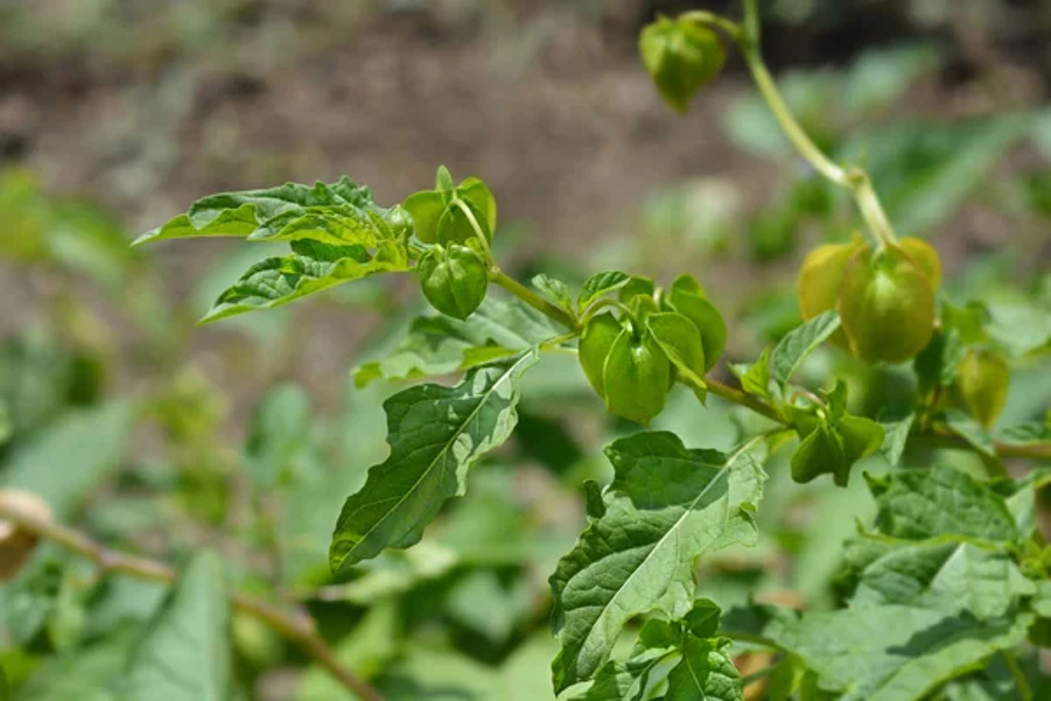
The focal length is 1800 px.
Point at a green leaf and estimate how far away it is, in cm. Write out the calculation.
Position in the image: (289, 216)
Edges: (135, 240), (405, 212)
Size in the image = √((405 - 135)² + (240 - 212)²) = 271 px
Physical size ≈ 5.1 cm
Depth = focal length × physical size / size in the image = 1800 × 5.1 / 271 = 33.9 cm
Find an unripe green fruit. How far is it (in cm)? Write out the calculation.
Position in the image: (885, 305)
Edges: (880, 251), (892, 361)
Size in the image = √((892 - 880)² + (361 - 251)²) = 111 px
Physical size ≈ 2.4 cm
Depth = focal length × physical size / size in the image = 1800 × 2.4 / 111 = 38.9 cm
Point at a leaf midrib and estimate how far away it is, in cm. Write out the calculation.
Position in the image: (440, 453)
Edges: (342, 565), (526, 353)
Size in the image = √((526 - 342)² + (565 - 353)²) = 281 px
Physical size ≈ 5.4 cm
Depth = focal length × physical size / size in the image = 1800 × 5.4 / 281 = 34.6 cm
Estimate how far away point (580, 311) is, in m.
0.350
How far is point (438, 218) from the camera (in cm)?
34.9
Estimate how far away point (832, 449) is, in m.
0.345
